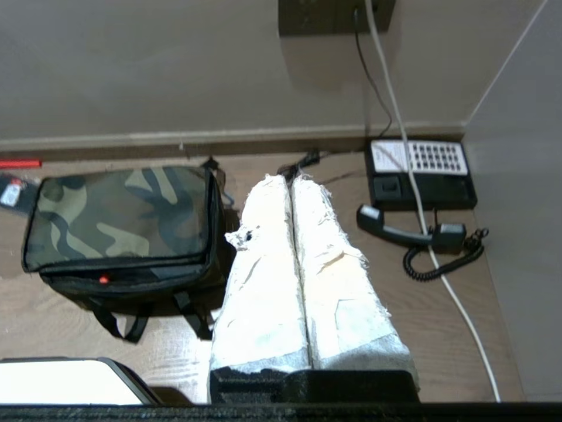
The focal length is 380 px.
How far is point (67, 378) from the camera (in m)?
0.469
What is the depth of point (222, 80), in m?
0.721
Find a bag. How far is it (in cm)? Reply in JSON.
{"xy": [126, 247], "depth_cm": 63.4}
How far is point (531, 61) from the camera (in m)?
0.613
